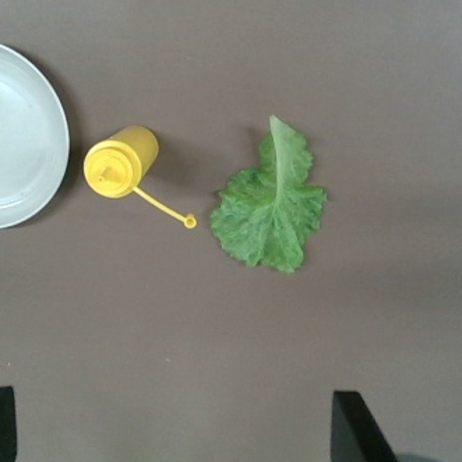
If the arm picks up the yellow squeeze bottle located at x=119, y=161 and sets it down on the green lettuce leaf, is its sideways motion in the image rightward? yes
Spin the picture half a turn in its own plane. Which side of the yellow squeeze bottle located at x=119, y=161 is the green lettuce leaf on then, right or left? left
